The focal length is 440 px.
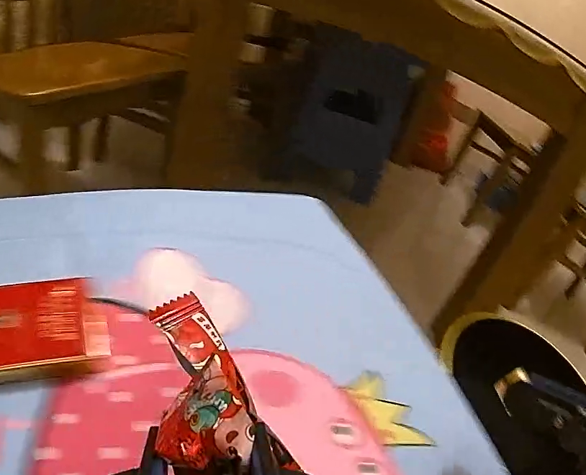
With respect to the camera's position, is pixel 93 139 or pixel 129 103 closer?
pixel 129 103

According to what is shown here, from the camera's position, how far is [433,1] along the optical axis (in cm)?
66.2

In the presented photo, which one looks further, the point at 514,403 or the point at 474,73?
the point at 474,73

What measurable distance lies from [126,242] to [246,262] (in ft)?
0.295

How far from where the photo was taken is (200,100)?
805mm

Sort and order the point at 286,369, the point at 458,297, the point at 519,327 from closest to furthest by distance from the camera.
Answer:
the point at 286,369 → the point at 519,327 → the point at 458,297

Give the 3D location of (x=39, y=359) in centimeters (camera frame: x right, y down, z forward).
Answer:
(-12.5, 5.7, 18.6)

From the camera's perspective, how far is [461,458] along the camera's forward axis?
9.52 inches

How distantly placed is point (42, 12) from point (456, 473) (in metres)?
1.225

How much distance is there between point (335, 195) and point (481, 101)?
117.7 cm

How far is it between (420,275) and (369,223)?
0.268 metres

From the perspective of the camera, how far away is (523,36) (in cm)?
66.2

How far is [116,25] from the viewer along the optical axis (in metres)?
1.102

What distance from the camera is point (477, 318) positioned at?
1.400 feet

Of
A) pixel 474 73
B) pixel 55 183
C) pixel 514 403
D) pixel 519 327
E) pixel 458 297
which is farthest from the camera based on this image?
pixel 55 183

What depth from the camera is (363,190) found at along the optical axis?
1.571 meters

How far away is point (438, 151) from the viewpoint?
6.940 ft

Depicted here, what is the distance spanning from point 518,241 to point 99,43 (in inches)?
43.02

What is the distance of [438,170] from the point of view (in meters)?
2.173

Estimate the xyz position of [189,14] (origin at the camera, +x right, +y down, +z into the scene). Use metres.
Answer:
(-0.306, -0.782, 1.354)

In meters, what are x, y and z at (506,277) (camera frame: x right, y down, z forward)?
(0.490, 0.065, 0.924)

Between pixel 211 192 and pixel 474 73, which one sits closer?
pixel 211 192

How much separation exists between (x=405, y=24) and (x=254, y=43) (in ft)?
3.052
